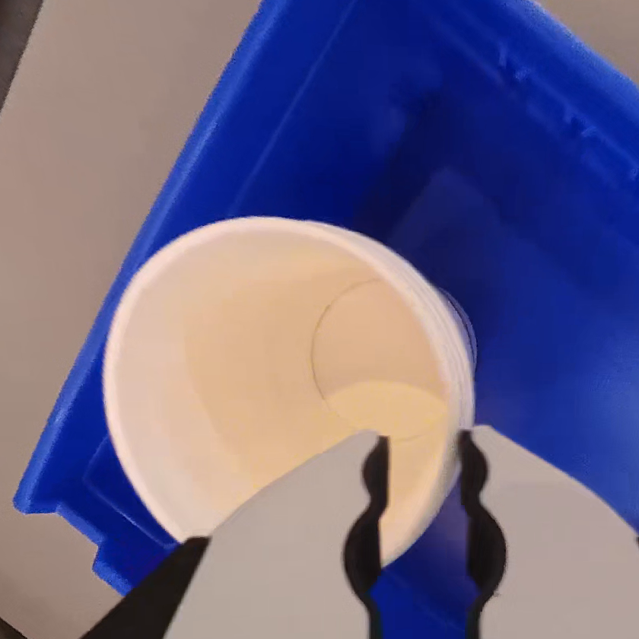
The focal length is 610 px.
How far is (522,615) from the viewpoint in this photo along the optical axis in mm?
70

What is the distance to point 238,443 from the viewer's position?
17.7 cm

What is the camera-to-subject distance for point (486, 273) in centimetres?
25.8

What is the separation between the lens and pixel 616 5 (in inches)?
9.37

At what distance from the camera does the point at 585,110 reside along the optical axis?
0.169m

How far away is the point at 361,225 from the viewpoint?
277 mm
